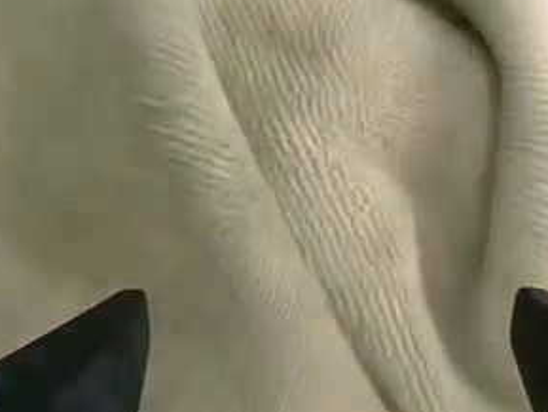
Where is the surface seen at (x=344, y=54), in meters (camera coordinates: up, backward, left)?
(0.035, -0.144, -0.016)

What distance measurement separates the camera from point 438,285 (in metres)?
0.146

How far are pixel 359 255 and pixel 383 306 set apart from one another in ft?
0.043

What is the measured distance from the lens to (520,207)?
144 mm

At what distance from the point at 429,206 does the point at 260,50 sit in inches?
2.14

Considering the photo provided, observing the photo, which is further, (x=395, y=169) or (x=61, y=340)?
(x=395, y=169)

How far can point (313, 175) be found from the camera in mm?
139

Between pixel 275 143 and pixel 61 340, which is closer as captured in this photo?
pixel 61 340

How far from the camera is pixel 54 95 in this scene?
6.10 inches

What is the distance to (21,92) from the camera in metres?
0.158

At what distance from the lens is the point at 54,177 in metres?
0.157

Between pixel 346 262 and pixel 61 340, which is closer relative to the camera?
pixel 61 340

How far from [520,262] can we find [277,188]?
0.060 m

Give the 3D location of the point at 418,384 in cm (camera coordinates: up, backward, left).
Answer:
(-4.1, -14.1, -3.3)

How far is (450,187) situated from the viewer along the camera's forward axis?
15.1 cm

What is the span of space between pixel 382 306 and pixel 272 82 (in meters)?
0.057

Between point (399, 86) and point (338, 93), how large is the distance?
0.016 m

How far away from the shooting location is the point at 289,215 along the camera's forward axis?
139 millimetres

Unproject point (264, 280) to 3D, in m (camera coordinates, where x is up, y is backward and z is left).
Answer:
(-0.017, -0.141, 0.002)

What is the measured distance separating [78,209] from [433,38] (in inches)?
3.84

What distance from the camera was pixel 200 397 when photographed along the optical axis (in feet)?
0.486
